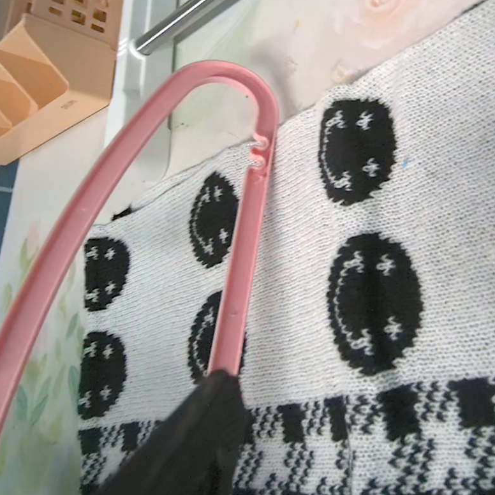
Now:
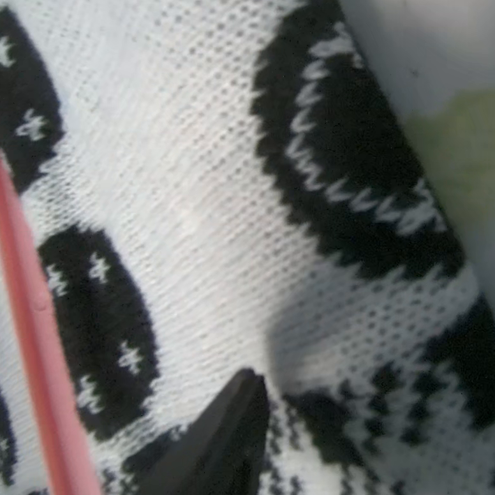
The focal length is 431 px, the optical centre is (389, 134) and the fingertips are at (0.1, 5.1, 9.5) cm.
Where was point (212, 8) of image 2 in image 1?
out of view
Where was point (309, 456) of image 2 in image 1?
out of view
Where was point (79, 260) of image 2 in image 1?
[375, 255]
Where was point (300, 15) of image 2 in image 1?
out of view
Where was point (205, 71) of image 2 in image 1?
out of view
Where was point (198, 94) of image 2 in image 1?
out of view
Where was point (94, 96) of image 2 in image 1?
[432, 168]
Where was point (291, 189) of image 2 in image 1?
out of view
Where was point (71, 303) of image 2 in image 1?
[365, 279]
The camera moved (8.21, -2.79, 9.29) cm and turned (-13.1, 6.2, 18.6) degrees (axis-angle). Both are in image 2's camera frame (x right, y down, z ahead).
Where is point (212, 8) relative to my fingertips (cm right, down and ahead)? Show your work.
Same point in image 1: out of view, so can't triangulate
Depth by eye ≈ 8.9 cm
Right of the camera ≈ -3.7 cm
Down from the camera ≈ -2.4 cm
Offset = (right, down, depth) − fingertips = (-3.7, -2.4, 8.9) − (0.1, 5.1, 9.5) = (-3.8, -7.5, -0.6) cm
Between the fingers? no
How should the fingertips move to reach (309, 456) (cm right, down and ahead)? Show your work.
Same point in image 1: out of view, so can't triangulate
Depth by eye ≈ 9.4 cm
Right of the camera ≈ -1.8 cm
Down from the camera ≈ 6.6 cm
Offset = (right, down, depth) − fingertips = (-1.8, 6.6, 9.4) − (0.1, 5.1, 9.5) = (-1.9, 1.5, -0.1) cm
Between the fingers? maybe
